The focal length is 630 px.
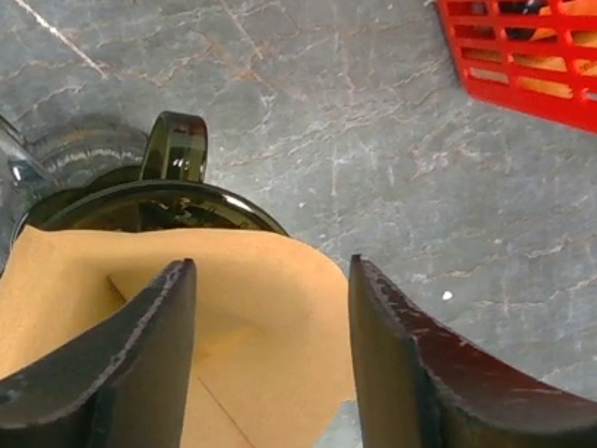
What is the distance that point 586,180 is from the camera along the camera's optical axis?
1.600 feet

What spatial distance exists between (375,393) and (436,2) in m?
0.350

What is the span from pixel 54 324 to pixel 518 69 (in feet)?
0.927

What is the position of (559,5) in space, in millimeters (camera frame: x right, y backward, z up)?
(122, -293, 103)

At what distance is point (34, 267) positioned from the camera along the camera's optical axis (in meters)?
0.158

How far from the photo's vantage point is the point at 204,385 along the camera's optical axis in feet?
0.673

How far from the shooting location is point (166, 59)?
342mm

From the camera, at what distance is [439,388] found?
0.247 ft

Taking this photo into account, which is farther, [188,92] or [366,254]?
[366,254]

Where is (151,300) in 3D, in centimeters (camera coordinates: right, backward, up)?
(-2.6, -11.1, -1.3)

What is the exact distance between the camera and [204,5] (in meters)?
0.343

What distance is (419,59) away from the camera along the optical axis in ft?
1.329

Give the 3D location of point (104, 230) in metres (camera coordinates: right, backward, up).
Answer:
(-0.052, -0.167, -0.002)

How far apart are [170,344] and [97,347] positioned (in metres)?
0.014

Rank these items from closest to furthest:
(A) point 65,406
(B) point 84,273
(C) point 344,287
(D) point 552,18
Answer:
(A) point 65,406
(B) point 84,273
(C) point 344,287
(D) point 552,18

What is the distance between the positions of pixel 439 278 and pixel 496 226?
5.8 cm

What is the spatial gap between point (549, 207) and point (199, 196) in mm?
362

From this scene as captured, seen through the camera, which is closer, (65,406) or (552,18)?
(65,406)

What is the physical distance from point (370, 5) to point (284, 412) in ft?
0.896

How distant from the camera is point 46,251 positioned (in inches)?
6.22

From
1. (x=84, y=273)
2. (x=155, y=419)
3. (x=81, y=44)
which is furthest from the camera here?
(x=81, y=44)

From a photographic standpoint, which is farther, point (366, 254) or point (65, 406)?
point (366, 254)

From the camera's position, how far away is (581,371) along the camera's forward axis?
0.532 metres
